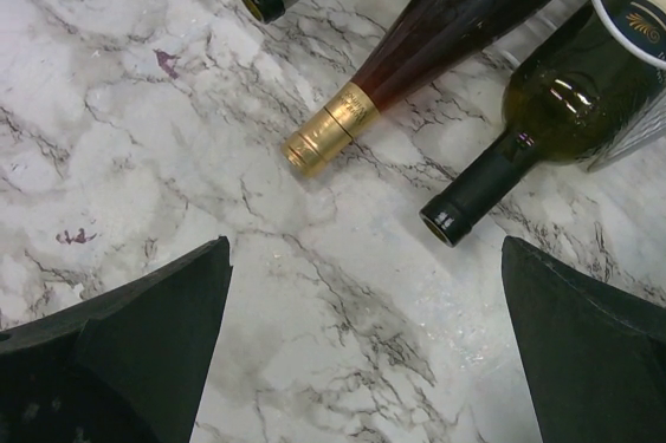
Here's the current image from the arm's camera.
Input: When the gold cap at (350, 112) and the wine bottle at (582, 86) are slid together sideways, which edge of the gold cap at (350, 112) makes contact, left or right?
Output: right
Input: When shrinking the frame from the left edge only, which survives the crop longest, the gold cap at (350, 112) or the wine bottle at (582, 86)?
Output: the wine bottle
